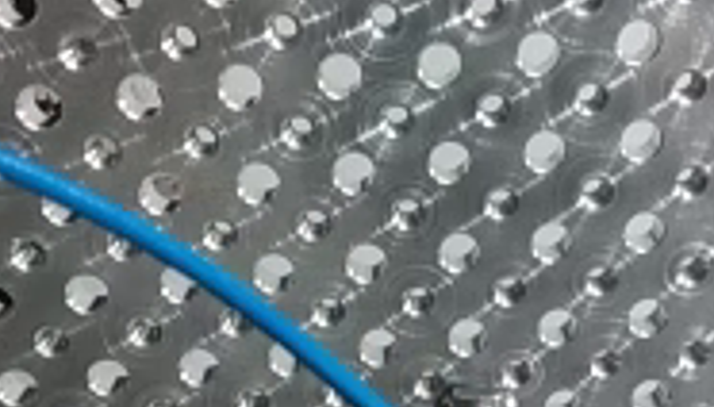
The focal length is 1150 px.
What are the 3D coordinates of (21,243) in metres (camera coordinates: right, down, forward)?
(-0.075, 0.010, 0.269)

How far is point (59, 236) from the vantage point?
26.6 centimetres

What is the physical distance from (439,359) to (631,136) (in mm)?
69

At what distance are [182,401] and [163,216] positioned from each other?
47 mm

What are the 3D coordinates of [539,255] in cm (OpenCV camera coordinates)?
(4.2, 1.2, 26.5)

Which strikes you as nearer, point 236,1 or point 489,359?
point 236,1

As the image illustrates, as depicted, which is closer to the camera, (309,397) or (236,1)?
(236,1)

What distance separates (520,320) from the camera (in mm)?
270

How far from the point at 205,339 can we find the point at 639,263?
0.103 meters

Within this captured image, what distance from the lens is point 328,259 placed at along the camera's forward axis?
0.266 metres

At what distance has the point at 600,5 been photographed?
248 millimetres

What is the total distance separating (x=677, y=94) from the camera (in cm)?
25.4

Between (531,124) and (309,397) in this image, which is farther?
(309,397)

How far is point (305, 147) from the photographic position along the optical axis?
0.849 ft

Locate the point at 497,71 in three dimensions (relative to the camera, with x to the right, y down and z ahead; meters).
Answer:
(0.030, -0.029, 0.253)

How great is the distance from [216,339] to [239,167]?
0.043m

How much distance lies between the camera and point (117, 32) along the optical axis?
9.90 inches

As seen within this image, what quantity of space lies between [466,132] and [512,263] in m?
0.033

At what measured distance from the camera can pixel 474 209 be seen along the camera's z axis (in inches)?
10.33

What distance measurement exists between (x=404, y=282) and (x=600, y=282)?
4.6 cm

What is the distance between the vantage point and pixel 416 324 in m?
0.271
